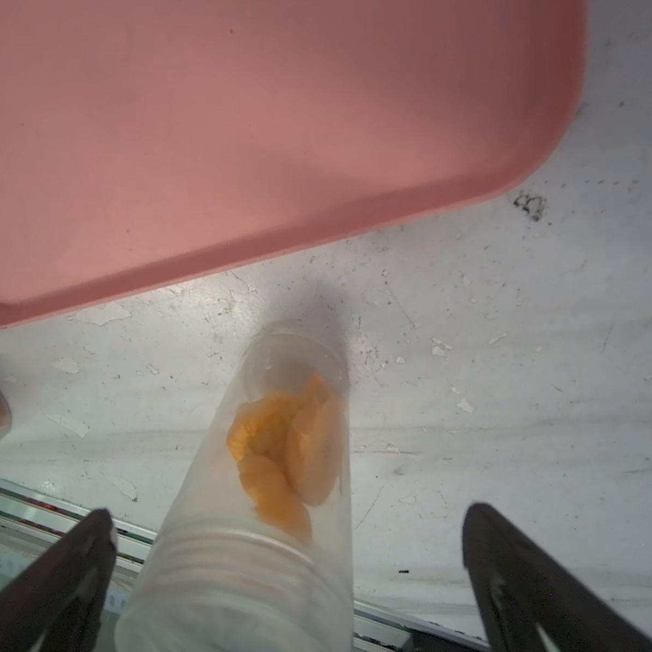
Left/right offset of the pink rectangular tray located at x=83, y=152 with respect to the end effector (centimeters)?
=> Left by 9.2cm
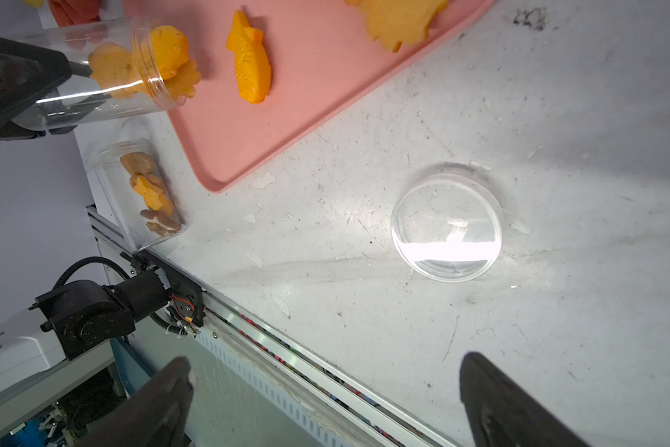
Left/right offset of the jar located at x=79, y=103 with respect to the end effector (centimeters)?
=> Left by 18.8cm
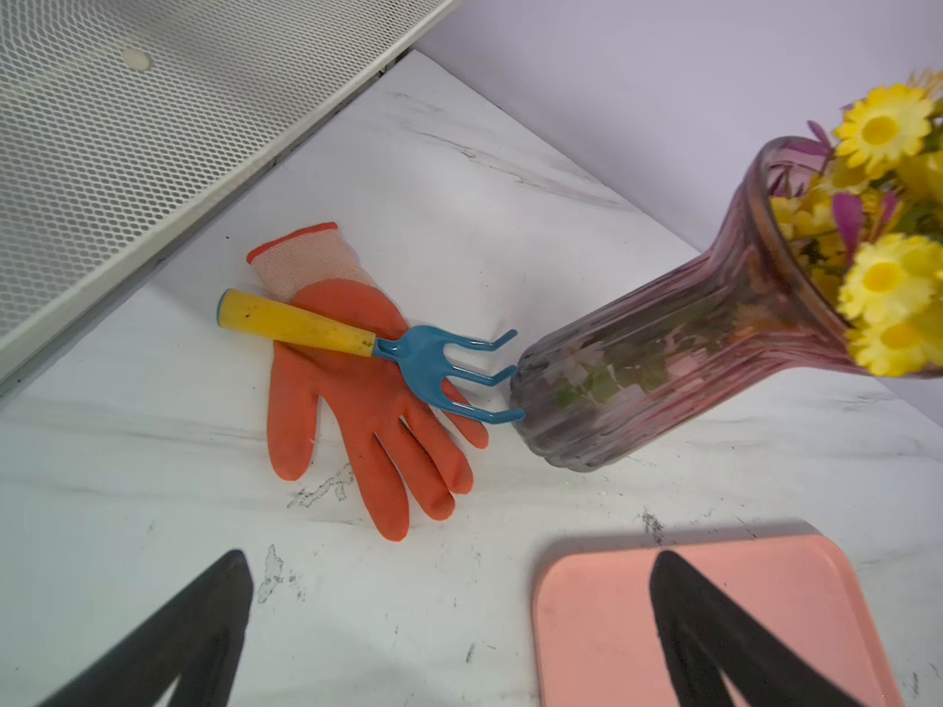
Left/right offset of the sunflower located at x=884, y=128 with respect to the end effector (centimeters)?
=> Right by 12.7cm
